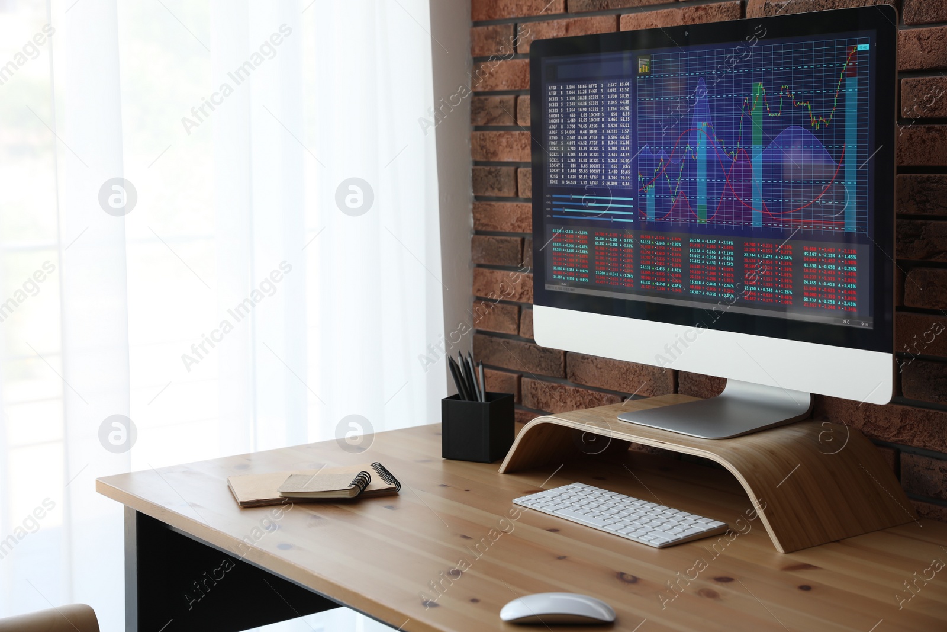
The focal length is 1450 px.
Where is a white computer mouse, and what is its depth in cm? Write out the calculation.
Position in the image: (557, 609)
Endpoints: (500, 610), (614, 610)
Apparent size = 614 - 500 = 114 px
Real size ≈ 10.9 cm
Depth = focal length * real size / apparent size = 1450 * 10.9 / 114 = 138.6 cm
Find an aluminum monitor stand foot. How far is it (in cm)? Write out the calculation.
Position in the image: (728, 412)
Endpoints: (620, 420), (812, 403)
Apparent size = sqrt((812 - 620)^2 + (420 - 403)^2) = 193 px
Real size ≈ 23.4 cm
Depth = focal length * real size / apparent size = 1450 * 23.4 / 193 = 175.8 cm
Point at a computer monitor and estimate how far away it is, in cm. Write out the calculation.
Position in the image: (722, 207)
Endpoints: (681, 28), (768, 426)
Apparent size = sqrt((768 - 681)^2 + (426 - 28)^2) = 407 px
Real size ≈ 48.4 cm
Depth = focal length * real size / apparent size = 1450 * 48.4 / 407 = 172.4 cm
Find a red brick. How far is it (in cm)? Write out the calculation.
Position in the image: (618, 375)
Endpoints: (566, 366), (673, 385)
Apparent size = sqrt((673 - 566)^2 + (385 - 366)^2) = 109 px
Real size ≈ 16.0 cm
Depth = focal length * real size / apparent size = 1450 * 16.0 / 109 = 212.8 cm
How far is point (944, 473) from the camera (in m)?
1.717
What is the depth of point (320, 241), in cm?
223.1
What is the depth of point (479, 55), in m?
2.335
